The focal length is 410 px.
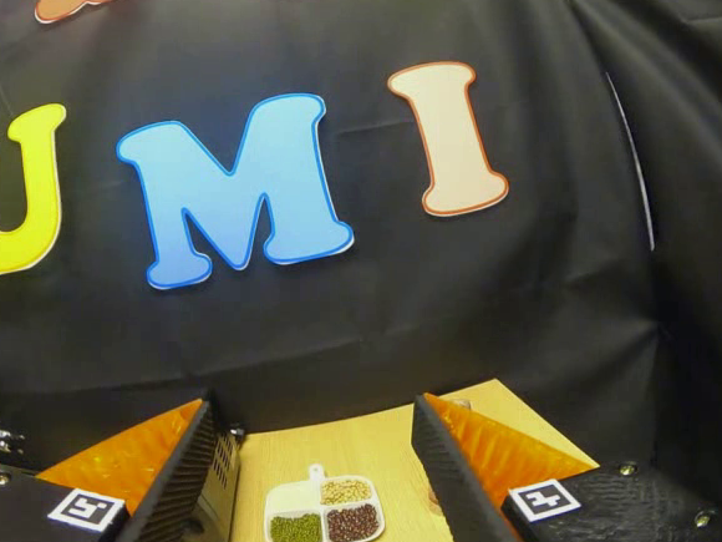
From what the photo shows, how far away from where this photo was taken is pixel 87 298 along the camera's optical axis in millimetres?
552

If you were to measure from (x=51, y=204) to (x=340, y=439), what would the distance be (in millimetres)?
674

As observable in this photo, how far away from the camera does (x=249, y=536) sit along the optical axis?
0.414 metres

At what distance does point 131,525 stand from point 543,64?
887 millimetres

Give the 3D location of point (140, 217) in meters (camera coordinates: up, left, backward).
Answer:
(0.093, 0.347, -0.553)

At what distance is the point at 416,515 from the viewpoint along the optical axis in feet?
1.433

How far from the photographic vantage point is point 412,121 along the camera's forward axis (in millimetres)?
626

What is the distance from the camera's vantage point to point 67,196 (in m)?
0.511

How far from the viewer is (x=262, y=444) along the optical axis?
25.52 inches

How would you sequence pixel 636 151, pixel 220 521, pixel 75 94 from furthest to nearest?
pixel 636 151
pixel 75 94
pixel 220 521

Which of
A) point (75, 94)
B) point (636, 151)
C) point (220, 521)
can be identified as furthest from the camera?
point (636, 151)

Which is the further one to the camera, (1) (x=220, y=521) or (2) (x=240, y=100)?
(2) (x=240, y=100)

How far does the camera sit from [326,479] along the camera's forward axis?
0.520m

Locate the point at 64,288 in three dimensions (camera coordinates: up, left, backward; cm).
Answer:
(-4.5, 49.6, -53.6)

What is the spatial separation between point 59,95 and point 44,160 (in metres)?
0.134

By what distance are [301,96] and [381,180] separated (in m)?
0.203

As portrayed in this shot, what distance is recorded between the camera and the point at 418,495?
0.476 metres

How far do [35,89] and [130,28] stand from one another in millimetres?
214

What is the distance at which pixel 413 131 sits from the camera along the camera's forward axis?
2.067ft

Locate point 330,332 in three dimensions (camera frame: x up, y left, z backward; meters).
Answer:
(-0.118, 0.050, -0.668)

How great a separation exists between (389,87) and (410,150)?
0.418 ft

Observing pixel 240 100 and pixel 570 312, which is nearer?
pixel 240 100

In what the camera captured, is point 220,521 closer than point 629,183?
Yes
